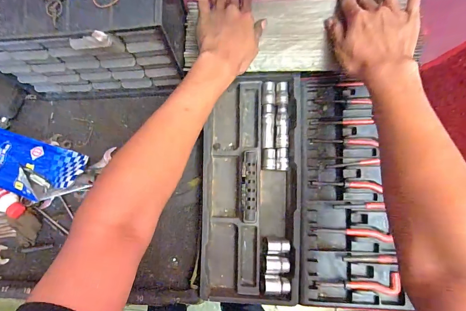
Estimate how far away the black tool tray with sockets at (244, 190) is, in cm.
48.7
